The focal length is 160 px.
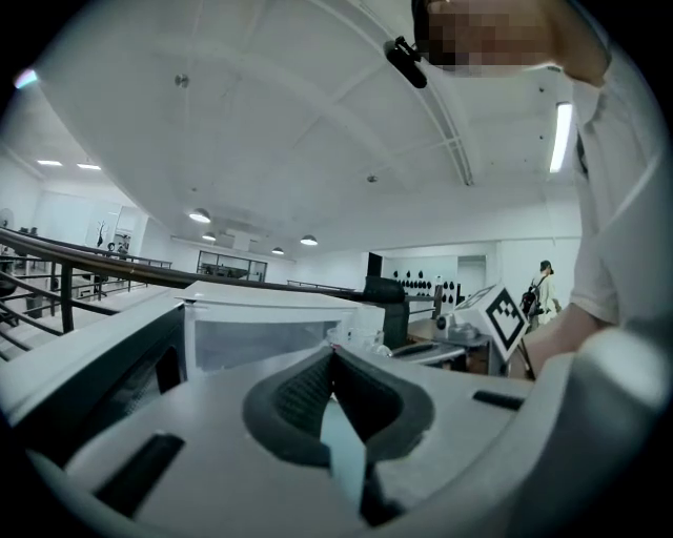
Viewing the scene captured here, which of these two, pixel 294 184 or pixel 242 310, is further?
pixel 294 184

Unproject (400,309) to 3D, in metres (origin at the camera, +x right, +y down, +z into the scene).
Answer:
(0.452, 0.289, 1.048)

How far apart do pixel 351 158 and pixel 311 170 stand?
95.6 centimetres

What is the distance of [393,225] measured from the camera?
3817 mm

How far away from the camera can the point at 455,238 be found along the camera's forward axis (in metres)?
2.770

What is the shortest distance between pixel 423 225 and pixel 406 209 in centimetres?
60.6

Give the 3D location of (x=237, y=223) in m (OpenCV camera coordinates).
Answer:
(-3.756, -1.729, 5.353)

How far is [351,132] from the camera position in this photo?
2.125 meters

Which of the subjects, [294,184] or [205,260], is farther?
[205,260]

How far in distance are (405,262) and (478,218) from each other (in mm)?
3011

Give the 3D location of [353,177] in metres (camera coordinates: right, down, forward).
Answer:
(0.412, -2.088, 3.300)

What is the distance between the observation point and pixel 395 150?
2380mm

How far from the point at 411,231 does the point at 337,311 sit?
3.752m

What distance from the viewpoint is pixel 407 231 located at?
3.558 meters

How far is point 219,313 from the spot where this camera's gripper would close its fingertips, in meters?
0.188

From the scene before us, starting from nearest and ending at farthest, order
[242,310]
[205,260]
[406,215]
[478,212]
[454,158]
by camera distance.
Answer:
[242,310] < [454,158] < [478,212] < [406,215] < [205,260]

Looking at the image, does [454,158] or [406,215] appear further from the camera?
[406,215]

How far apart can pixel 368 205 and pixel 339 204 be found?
86.4cm

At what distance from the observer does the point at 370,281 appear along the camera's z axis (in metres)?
1.029

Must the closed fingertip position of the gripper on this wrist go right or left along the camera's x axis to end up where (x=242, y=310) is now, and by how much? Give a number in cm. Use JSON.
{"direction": "left", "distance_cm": 14.4}

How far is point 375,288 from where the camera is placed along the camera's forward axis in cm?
101.6

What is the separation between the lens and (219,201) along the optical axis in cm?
404.4

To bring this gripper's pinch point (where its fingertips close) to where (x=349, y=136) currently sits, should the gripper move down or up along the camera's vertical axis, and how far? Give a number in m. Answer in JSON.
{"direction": "up", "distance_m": 2.320}

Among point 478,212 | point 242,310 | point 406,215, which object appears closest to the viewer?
point 242,310

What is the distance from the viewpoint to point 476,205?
2.439 meters

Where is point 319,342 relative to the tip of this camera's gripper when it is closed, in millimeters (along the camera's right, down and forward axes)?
(-51, 139, 279)

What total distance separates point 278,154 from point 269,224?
3.251 meters
